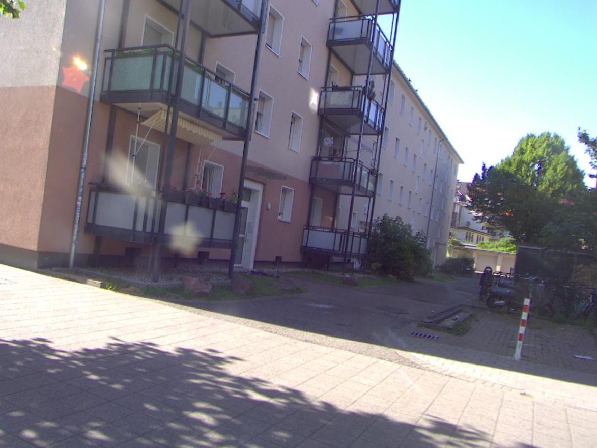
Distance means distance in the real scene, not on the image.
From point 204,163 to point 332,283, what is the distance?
6.78 metres

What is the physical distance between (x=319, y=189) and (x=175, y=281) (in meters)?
12.5

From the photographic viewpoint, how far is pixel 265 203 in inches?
720

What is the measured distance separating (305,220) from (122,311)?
1455cm

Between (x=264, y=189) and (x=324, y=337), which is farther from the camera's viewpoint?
(x=264, y=189)

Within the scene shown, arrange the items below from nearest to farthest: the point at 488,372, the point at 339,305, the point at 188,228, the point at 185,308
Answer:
1. the point at 488,372
2. the point at 185,308
3. the point at 188,228
4. the point at 339,305

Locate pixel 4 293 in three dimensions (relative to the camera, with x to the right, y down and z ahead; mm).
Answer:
(-4727, 1068, 7597)

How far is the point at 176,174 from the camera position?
44.3 feet

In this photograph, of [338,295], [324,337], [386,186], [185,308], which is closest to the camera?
[324,337]

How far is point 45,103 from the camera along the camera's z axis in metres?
9.85

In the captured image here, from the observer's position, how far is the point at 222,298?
10303 millimetres

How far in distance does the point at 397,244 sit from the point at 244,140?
14.0 metres

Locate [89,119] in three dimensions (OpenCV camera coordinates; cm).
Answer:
(-448, -216, 1044)

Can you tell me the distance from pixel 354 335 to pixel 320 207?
1488 cm

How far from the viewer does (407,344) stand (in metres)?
8.18

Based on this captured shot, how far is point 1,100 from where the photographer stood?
10.5 meters

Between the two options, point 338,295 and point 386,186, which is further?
point 386,186

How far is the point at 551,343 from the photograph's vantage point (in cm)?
1046

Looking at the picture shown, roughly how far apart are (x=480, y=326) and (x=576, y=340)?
6.48 ft

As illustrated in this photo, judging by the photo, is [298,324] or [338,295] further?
[338,295]

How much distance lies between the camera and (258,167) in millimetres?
17493

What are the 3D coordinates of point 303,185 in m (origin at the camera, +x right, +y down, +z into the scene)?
(0.16, -1.52, 21.05)

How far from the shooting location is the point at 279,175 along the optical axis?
19004 millimetres
